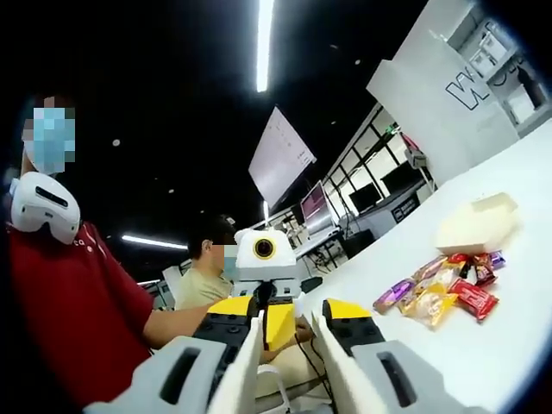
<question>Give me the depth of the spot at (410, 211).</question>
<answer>2.06 metres</answer>
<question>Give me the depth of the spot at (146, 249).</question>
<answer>3.76 metres</answer>
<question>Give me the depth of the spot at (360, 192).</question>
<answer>2.92 metres</answer>
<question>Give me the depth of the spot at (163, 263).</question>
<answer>4.72 metres</answer>
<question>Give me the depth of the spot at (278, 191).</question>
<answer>1.07 metres</answer>
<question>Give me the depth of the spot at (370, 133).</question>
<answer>3.60 metres</answer>
